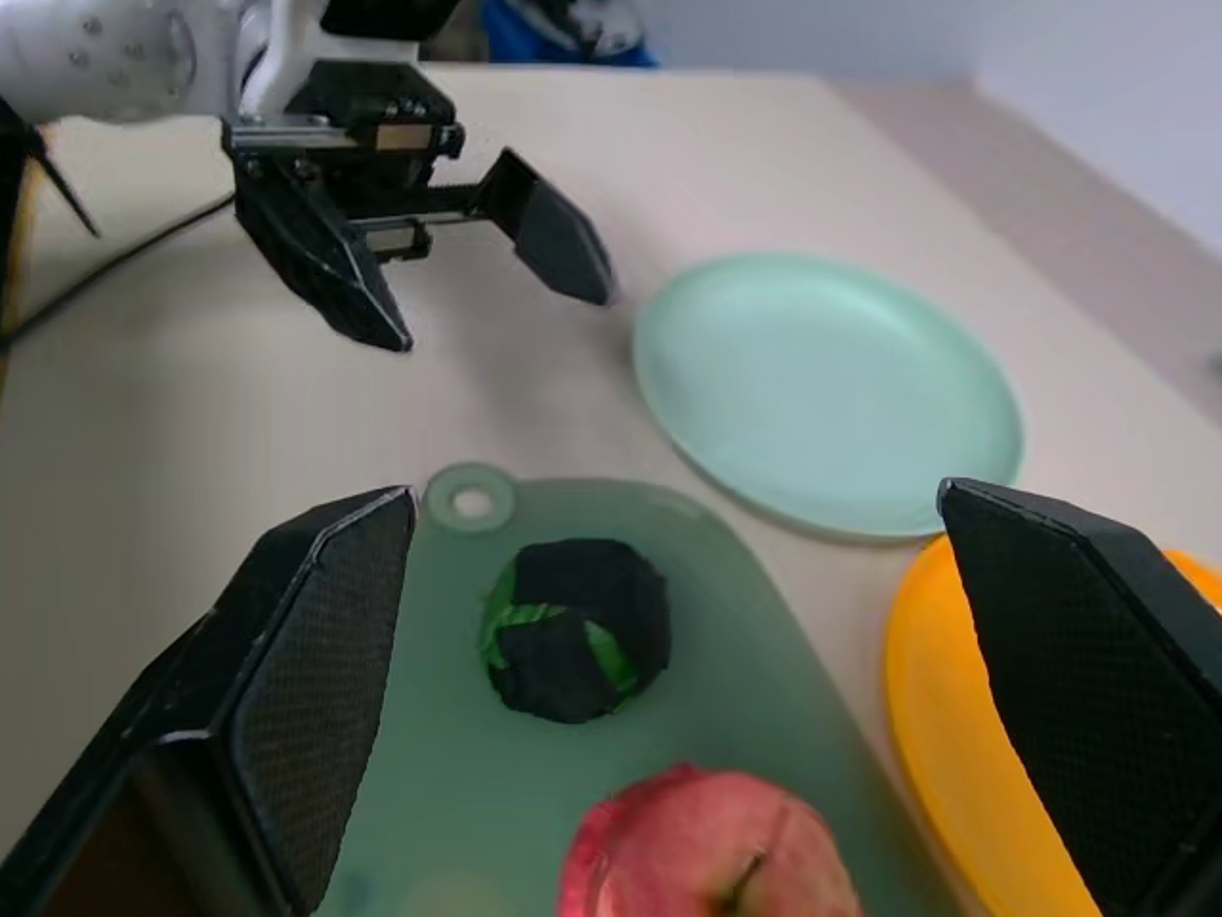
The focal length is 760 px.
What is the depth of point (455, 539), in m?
0.300
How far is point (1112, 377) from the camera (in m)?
0.446
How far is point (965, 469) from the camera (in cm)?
36.3
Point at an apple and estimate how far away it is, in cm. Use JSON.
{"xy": [707, 860], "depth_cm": 17.5}
